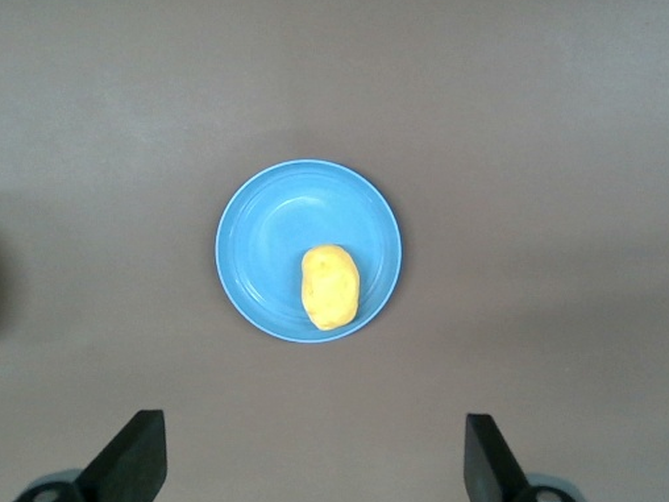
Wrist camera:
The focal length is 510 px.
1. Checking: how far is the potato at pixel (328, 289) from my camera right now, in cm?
Depth: 52.5 centimetres.
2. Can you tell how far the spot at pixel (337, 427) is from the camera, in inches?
Estimated at 23.7 inches.
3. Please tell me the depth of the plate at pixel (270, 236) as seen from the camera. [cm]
56.5 centimetres, roughly.
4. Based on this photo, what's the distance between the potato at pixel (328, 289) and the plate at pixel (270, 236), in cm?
I'd say 9.3 centimetres.
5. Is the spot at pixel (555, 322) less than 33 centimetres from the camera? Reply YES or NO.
NO
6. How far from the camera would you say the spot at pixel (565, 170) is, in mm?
Roughly 544 millimetres from the viewpoint.
